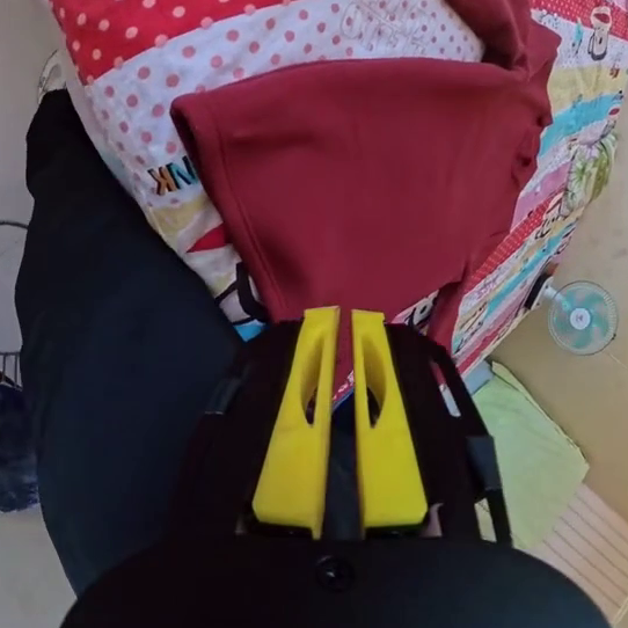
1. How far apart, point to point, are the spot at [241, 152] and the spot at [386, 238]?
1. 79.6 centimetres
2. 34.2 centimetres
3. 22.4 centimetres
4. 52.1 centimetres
3.
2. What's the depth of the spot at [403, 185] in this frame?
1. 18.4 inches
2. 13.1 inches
2.
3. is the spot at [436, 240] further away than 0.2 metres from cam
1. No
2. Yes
2.
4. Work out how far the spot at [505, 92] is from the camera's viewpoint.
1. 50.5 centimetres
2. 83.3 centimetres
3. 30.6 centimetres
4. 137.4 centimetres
3.
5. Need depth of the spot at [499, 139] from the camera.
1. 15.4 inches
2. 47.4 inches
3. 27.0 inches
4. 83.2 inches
1.
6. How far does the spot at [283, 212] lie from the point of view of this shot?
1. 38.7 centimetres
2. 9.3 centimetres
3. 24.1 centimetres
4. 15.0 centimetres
3.
